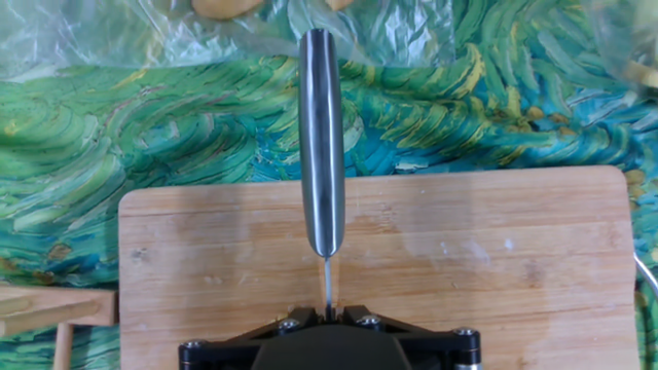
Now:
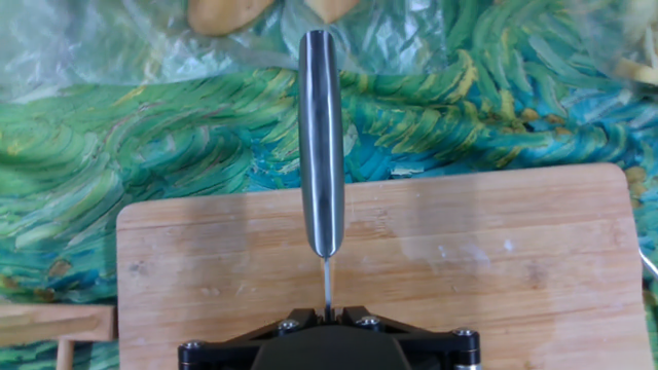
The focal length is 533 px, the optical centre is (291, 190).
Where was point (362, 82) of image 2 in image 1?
[369, 74]
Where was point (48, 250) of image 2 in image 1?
[48, 233]
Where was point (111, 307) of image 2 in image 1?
[112, 293]
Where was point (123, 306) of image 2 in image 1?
[125, 292]
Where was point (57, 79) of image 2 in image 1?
[55, 59]
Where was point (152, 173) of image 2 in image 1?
[155, 159]
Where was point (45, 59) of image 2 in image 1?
[43, 38]
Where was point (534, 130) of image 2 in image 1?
[539, 129]
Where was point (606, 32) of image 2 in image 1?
[614, 30]
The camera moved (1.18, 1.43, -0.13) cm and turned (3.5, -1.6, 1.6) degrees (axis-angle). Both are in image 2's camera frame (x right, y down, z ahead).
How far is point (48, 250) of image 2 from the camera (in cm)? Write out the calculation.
Match in image 1: (48, 233)
Lens distortion: too large to triangulate
Depth by eye ≈ 34.1 cm
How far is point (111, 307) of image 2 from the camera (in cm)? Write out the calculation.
Match in image 1: (112, 293)
Lens distortion: too large to triangulate
Depth by eye ≈ 32.4 cm
